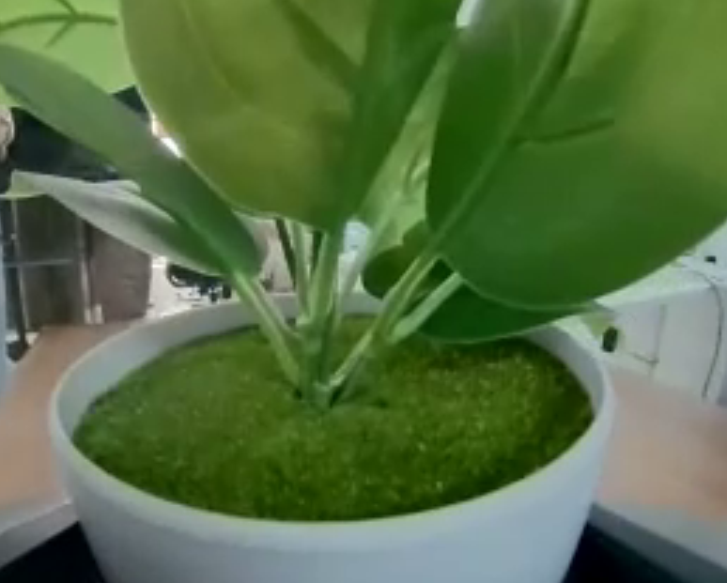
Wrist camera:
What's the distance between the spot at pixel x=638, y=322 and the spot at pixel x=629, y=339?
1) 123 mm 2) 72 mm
2

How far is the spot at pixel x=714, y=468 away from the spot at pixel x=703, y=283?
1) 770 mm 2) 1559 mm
1

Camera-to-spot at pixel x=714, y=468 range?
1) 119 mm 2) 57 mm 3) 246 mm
3

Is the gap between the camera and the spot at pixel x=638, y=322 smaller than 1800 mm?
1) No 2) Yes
2

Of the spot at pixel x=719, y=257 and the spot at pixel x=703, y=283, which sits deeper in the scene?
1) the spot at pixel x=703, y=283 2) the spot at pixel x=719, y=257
2

